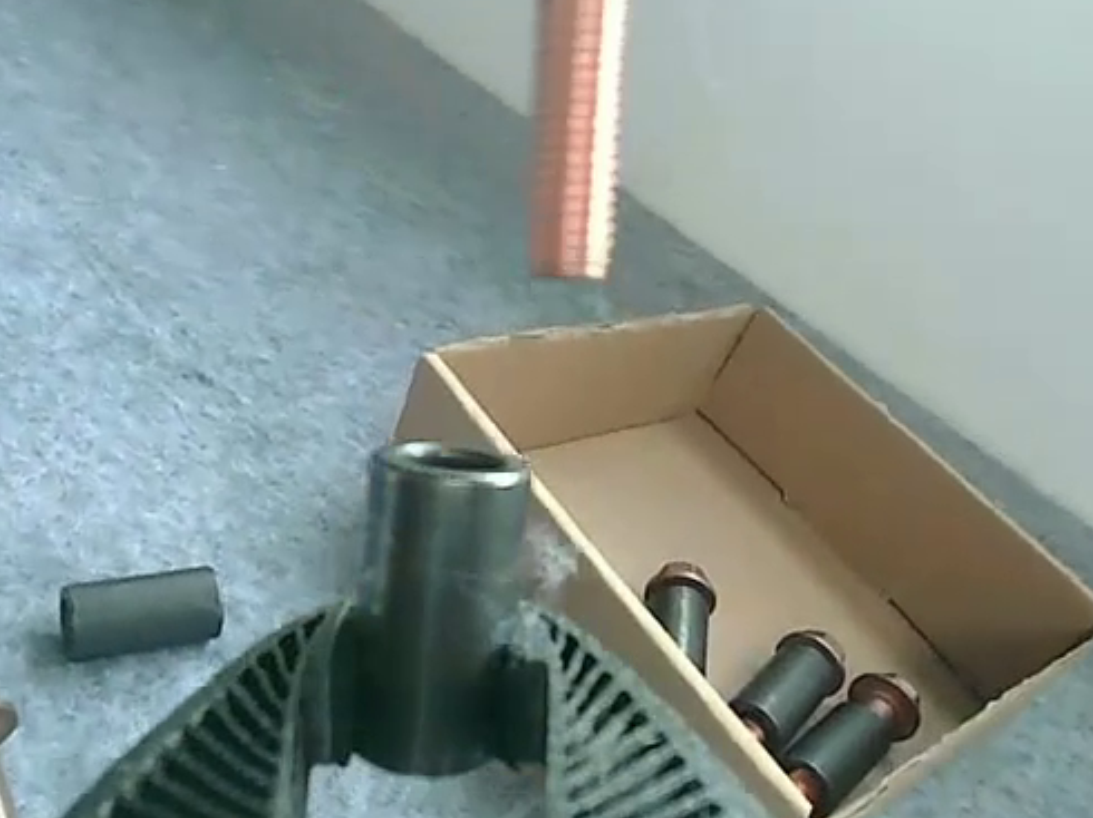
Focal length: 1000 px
3.6 cm wide hole, the small dark metal tube sleeve at (x=438, y=593) pass or not
Yes
What's the distance from my viewpoint to the brown cardboard box? In cm, please. Round it.
38 cm
Next, the distance between the small dark metal tube sleeve at (x=438, y=593) and the brown cardboard box at (x=699, y=437). In cm, please. Round it.
29 cm
Give the true size of the small dark metal tube sleeve at (x=438, y=593) along its longest axis. In cm, please. Round it.
4 cm
